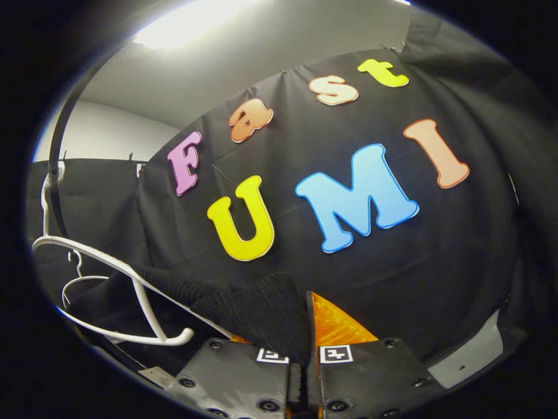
In this image, the depth of the spot at (181, 163) is roughly 34.1in.
Comparing how far the spot at (451, 284) and the spot at (167, 120) are from the camera, the nearer is the spot at (451, 284).
The distance between the camera and the spot at (325, 232) comes out to 21.7in.
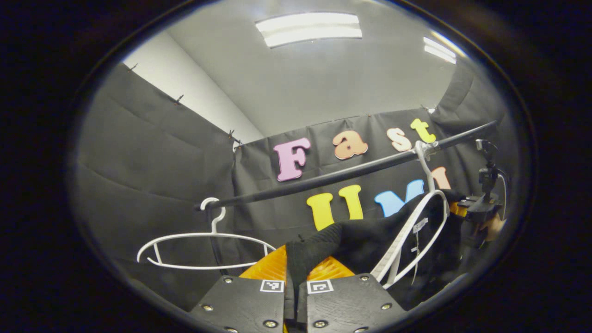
In this image, the depth of the rail located at (323, 178) is roughly 9.1in.
Comparing how far the spot at (333, 203) and the spot at (187, 92) are from the camera, the nearer is the spot at (333, 203).
The distance between the camera and the spot at (305, 75) comes out to 64.2in.
